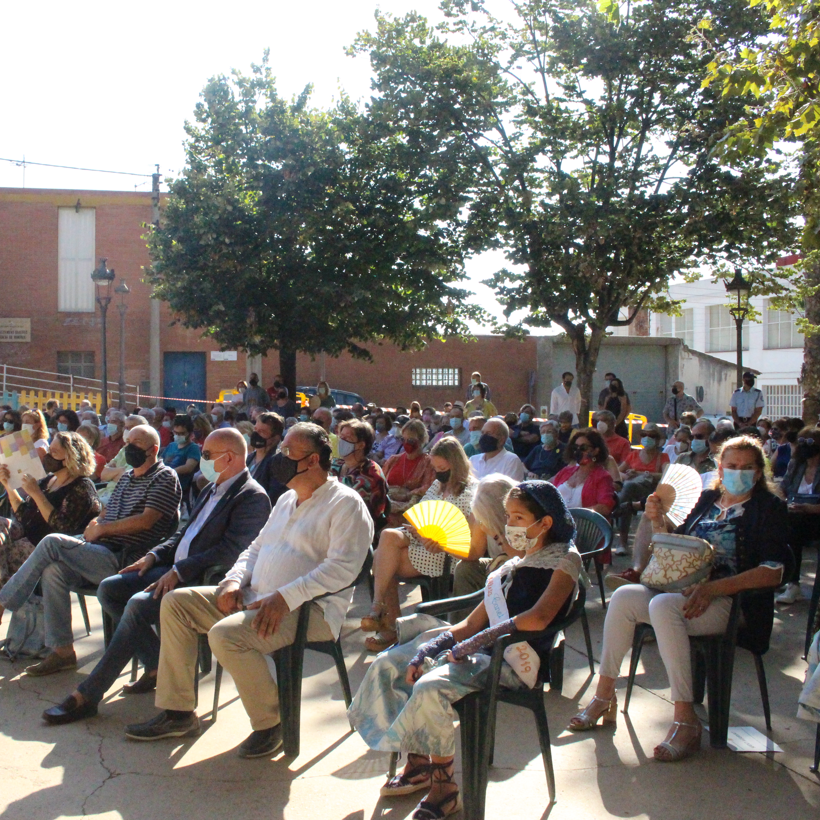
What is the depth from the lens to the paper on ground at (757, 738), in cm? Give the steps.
Edge pixels: (727, 747), (780, 747)
Real size parallel to the image plane: about 23.4 cm
Size in pixels = 780 - 727 = 53 px
Focal length: about 960 px
Distance from the camera = focal length * real size / size in pixels = 960 * 23.4 / 53 = 423.8 cm
